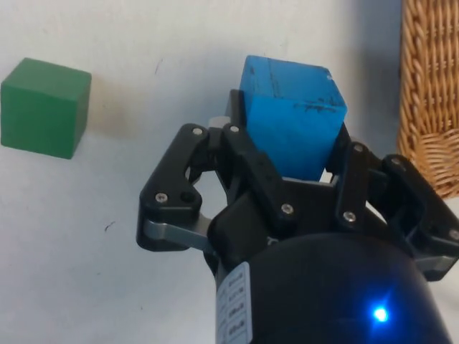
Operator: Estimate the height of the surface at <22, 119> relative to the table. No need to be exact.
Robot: About 5 centimetres
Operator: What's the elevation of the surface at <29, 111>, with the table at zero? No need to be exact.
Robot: About 5 centimetres
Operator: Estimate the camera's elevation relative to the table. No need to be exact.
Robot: About 33 centimetres
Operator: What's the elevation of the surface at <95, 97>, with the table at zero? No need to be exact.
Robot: About 0 centimetres
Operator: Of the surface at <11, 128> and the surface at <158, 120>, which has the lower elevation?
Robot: The surface at <158, 120>
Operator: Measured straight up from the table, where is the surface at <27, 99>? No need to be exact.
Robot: About 5 centimetres
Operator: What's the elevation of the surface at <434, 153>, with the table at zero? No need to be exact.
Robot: About 3 centimetres
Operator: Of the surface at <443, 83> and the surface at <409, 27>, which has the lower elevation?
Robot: The surface at <443, 83>
